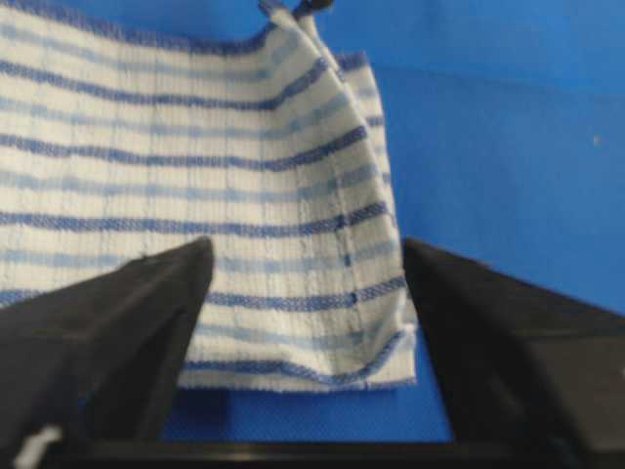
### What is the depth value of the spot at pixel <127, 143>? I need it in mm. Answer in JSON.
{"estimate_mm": 215}

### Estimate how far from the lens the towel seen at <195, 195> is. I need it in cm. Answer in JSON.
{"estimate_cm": 21.2}

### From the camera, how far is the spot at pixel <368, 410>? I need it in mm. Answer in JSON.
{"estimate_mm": 204}

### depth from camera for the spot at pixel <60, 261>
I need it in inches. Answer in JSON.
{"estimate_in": 7.6}

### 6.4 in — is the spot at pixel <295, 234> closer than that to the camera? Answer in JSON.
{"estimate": false}

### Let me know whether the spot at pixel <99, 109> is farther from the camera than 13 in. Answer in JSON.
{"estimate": false}

